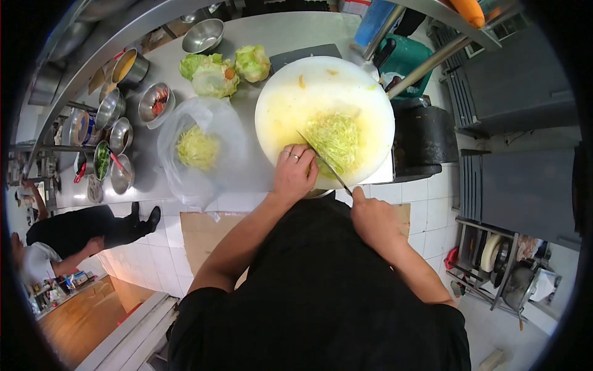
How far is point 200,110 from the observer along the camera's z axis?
1.328ft

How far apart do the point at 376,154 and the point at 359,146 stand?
4.9 cm

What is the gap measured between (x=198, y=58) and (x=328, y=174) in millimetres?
551

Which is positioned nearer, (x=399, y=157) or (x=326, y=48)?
(x=326, y=48)

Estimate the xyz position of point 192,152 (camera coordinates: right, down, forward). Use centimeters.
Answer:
(-31.9, -11.6, 50.8)

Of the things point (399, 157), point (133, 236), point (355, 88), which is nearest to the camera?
point (355, 88)

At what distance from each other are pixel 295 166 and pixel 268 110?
0.17 m

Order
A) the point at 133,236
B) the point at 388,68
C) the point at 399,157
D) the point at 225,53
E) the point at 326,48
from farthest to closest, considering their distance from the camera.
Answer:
1. the point at 133,236
2. the point at 399,157
3. the point at 388,68
4. the point at 225,53
5. the point at 326,48

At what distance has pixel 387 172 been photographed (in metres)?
0.56

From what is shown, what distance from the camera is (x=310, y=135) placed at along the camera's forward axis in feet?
1.45

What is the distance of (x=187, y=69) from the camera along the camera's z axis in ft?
1.44

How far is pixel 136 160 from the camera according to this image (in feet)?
1.74

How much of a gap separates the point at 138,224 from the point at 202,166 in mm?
1333

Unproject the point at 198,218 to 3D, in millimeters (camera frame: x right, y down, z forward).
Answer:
(-791, 223, 1373)

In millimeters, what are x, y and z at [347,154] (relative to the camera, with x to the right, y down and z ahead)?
(115, -82, 426)

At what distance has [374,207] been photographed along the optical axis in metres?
0.33

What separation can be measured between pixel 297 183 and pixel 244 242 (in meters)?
0.17

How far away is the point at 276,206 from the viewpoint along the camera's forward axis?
409mm

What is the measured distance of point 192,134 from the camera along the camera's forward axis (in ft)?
1.70

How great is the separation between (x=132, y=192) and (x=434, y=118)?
115.2 cm

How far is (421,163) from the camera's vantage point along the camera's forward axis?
1.943 feet

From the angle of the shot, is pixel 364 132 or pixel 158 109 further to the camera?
pixel 158 109
